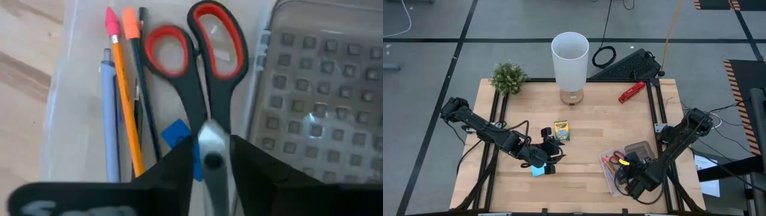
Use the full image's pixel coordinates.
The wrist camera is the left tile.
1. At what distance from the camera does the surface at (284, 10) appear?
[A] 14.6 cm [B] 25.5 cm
A
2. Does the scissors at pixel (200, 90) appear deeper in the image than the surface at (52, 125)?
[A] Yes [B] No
B
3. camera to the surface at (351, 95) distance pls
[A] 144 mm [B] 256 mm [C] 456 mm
A
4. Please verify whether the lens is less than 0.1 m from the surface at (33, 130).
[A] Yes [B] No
B
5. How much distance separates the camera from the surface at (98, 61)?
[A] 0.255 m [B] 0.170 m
B
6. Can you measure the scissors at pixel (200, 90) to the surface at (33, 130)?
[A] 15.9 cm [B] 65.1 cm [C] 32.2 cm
A
